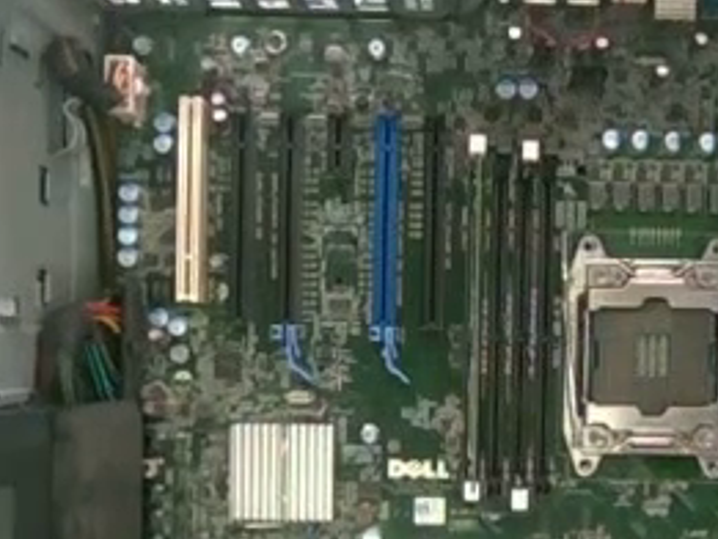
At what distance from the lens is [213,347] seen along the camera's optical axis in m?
0.480

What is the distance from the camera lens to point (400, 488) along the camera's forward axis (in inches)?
18.46

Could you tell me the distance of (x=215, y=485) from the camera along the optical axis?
1.560 feet

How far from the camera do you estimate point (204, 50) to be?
48.8cm

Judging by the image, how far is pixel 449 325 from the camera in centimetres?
47.0

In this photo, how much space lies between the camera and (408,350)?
18.57 inches

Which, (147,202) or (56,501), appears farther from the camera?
(147,202)

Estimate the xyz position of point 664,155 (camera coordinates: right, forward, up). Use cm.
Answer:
(13.3, 46.6, 5.0)

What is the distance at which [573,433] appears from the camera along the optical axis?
0.459 m

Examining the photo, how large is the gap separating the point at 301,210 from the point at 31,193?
0.113 m

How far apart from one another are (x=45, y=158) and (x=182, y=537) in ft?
0.559

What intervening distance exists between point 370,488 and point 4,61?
22.2 centimetres

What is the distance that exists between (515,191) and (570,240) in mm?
32

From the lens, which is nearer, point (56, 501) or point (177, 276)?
point (56, 501)

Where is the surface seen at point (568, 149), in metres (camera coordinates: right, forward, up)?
(0.092, 0.471, 0.052)

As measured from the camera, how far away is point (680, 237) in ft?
1.521

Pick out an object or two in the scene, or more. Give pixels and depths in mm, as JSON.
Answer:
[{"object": "CPU socket", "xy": [656, 356], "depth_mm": 459}]
